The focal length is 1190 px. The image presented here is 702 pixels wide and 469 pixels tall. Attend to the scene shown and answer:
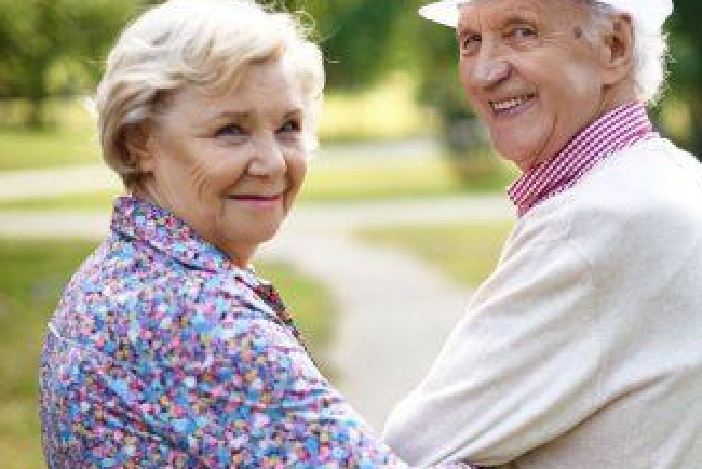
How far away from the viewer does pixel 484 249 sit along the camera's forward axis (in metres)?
14.9

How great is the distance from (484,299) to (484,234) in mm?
14635

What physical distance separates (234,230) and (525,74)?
2.08ft

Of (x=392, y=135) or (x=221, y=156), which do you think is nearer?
(x=221, y=156)

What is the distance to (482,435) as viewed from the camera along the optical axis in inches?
76.3

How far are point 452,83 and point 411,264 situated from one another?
47.1 ft

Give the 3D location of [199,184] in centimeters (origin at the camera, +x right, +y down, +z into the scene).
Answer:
(-25, -8, 200)

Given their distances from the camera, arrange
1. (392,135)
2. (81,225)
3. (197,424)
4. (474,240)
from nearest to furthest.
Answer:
(197,424) < (474,240) < (81,225) < (392,135)

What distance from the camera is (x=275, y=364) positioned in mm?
1817

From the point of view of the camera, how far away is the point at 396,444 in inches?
79.4

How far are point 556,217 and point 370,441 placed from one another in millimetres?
493

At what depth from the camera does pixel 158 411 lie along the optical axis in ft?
6.02

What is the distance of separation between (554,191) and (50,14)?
15988 millimetres

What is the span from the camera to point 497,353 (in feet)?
6.39

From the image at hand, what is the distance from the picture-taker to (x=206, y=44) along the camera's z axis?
195 cm

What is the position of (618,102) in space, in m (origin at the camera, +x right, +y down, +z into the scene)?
(0.51, -0.25, 2.26)

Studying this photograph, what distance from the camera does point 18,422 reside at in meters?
7.51

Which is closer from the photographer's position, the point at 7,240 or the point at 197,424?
the point at 197,424

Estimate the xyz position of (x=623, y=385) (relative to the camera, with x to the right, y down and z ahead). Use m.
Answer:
(0.44, 0.25, 1.91)

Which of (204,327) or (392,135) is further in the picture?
(392,135)

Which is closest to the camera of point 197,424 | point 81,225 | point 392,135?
point 197,424

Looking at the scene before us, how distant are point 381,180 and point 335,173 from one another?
10.0ft

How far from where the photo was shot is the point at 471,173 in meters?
26.8
